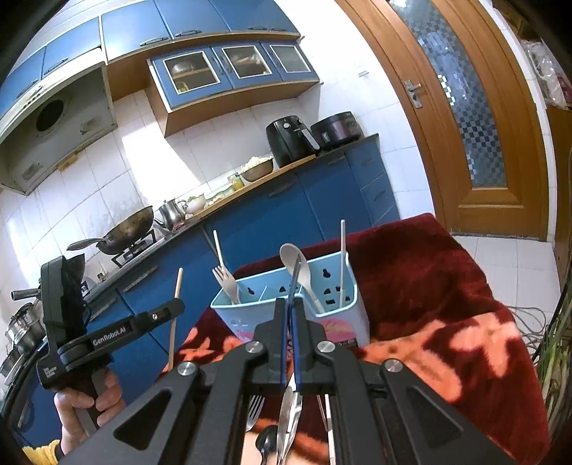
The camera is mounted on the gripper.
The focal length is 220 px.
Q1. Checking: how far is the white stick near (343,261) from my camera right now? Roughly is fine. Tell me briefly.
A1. Roughly 25 centimeters.

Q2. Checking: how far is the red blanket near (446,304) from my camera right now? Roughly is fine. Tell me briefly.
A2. Roughly 23 centimeters.

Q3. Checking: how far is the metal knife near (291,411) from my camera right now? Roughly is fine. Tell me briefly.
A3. Roughly 19 centimeters.

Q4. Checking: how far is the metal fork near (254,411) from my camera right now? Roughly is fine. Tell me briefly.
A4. Roughly 21 centimeters.

